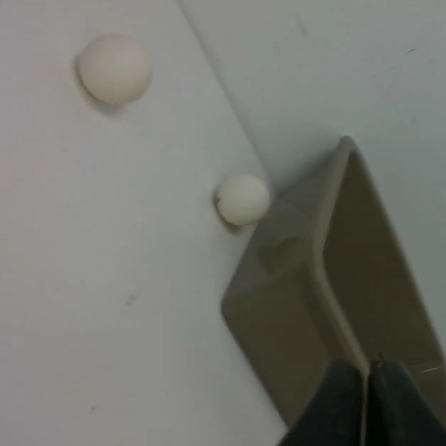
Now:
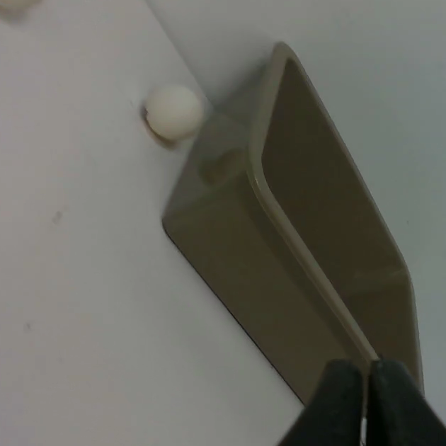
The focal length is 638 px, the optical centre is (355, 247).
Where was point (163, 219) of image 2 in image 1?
[222, 306]
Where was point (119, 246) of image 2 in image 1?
[182, 327]
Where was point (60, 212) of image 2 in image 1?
[134, 293]
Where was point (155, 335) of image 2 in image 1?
[206, 417]
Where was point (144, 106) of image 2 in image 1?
[216, 194]
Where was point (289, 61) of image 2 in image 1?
[353, 154]
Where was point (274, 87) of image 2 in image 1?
[338, 183]
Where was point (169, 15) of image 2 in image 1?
[245, 109]
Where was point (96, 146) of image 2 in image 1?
[171, 230]
